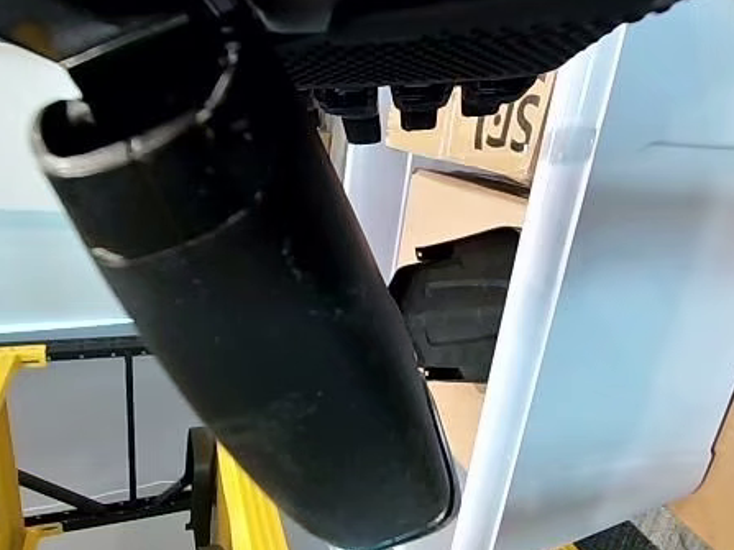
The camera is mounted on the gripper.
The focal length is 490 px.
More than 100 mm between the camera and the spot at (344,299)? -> no
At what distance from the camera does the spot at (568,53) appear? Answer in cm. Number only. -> 6.7
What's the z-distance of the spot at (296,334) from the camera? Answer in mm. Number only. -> 64
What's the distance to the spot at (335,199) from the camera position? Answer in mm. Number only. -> 66
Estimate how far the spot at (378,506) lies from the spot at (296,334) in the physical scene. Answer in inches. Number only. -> 1.4
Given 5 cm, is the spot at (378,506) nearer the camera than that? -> no
